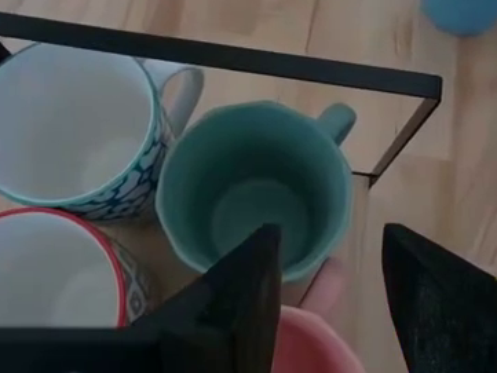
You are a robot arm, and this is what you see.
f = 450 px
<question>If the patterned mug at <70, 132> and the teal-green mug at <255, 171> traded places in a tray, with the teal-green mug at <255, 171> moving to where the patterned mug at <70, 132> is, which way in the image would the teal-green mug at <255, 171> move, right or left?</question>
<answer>left</answer>
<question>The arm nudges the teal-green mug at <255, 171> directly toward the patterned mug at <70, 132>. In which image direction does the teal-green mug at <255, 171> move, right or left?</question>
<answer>left</answer>
